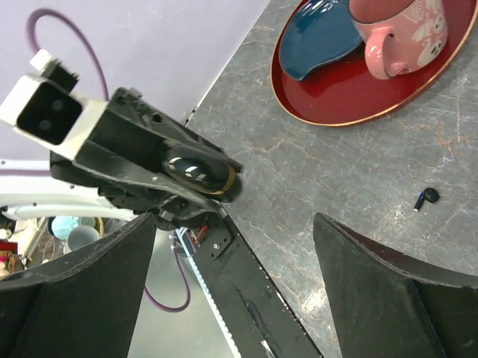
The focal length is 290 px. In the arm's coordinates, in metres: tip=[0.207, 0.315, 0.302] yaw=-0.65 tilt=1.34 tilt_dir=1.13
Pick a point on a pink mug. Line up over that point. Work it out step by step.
Pink mug: at (404, 33)
Spot straight below the gripper: (389, 264)
Error right in the image ≈ 0.087 m
Error up in the image ≈ 0.234 m
Image right, in the arm's axes = (cos(yaw), sin(yaw)) = (cos(-0.65), sin(-0.65)) = (0.796, -0.605)
Image up, in the arm's axes = (-sin(yaw), cos(yaw)) = (0.605, 0.796)
Move = error right × image right + error up × image up = 0.087 × (0.796, -0.605) + 0.234 × (0.605, 0.796) = (0.211, 0.134) m
Goal = tip + move = (0.207, 0.315) + (0.211, 0.134) = (0.418, 0.449) m
Distance to move = √(0.211² + 0.134²) = 0.250 m
Already lined up (within 0.02 m)? 0.250 ≥ 0.02, so no
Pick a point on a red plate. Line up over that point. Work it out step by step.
Red plate: at (339, 95)
Spot straight below the gripper: (389, 264)
Error right in the image ≈ -0.020 m
Error up in the image ≈ 0.257 m
Image right, in the arm's axes = (cos(yaw), sin(yaw)) = (cos(-0.65), sin(-0.65)) = (0.796, -0.605)
Image up, in the arm's axes = (-sin(yaw), cos(yaw)) = (0.605, 0.796)
Move = error right × image right + error up × image up = -0.020 × (0.796, -0.605) + 0.257 × (0.605, 0.796) = (0.140, 0.217) m
Goal = tip + move = (0.207, 0.315) + (0.140, 0.217) = (0.347, 0.532) m
Distance to move = √(0.140² + 0.217²) = 0.258 m
Already lined up (within 0.02 m)? 0.258 ≥ 0.02, so no
